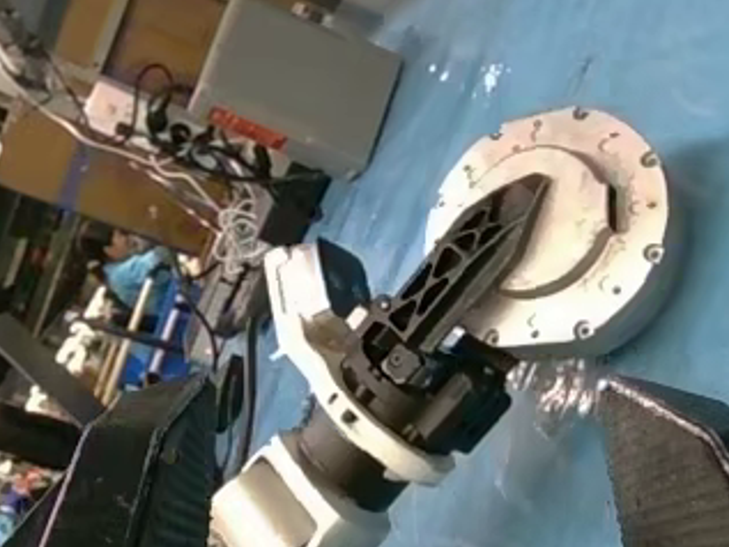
the point at (x=615, y=141) depth: 30.6 centimeters
distance from camera to the lid at (x=559, y=228): 29.6 centimeters
viewer distance to the point at (x=681, y=79): 34.6 centimeters
farther one between the point at (x=65, y=522) and the point at (x=316, y=453): the point at (x=316, y=453)
which nearer the point at (x=649, y=536) vs the point at (x=642, y=60): the point at (x=649, y=536)
the point at (x=686, y=378) depth value: 27.8 centimeters
